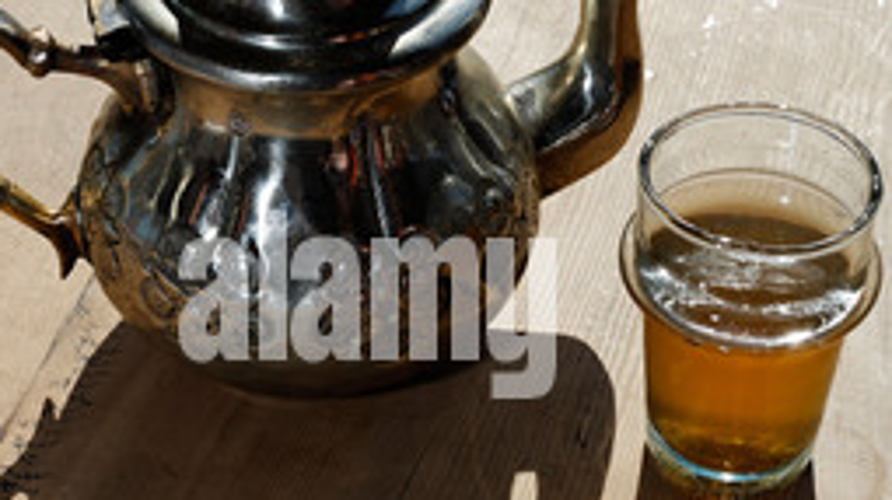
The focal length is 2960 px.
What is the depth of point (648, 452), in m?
0.799
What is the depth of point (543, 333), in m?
0.831
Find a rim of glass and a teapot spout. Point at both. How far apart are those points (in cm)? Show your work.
Rim of glass: pixel (760, 113), depth: about 78.2 cm
Teapot spout: pixel (603, 40), depth: about 77.7 cm
Difference in the image plane: about 4.6 cm
Depth difference = 78.2 - 77.7 = 0.5 cm
Total distance = sqrt(difference in the image plane^2 + depth difference^2) = sqrt(4.6^2 + 0.5^2) = 4.6 cm
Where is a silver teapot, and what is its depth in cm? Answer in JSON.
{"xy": [299, 85], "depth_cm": 71.4}
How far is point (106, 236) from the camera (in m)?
0.769
